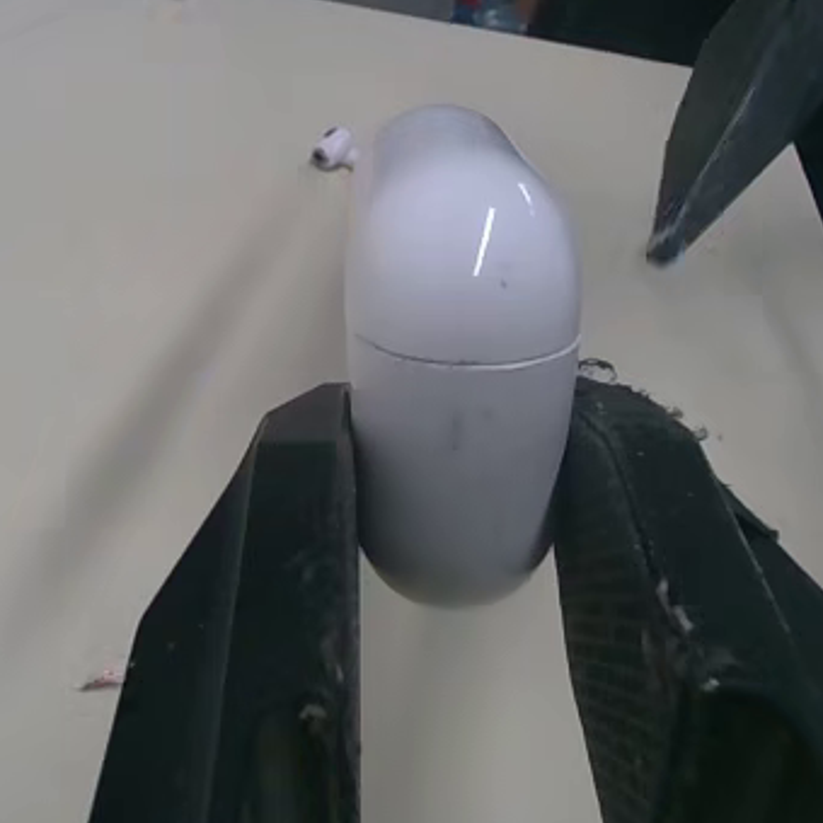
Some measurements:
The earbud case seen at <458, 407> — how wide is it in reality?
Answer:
19 mm
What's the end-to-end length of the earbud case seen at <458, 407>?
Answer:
48 mm
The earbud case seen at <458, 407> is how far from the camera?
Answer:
75 mm
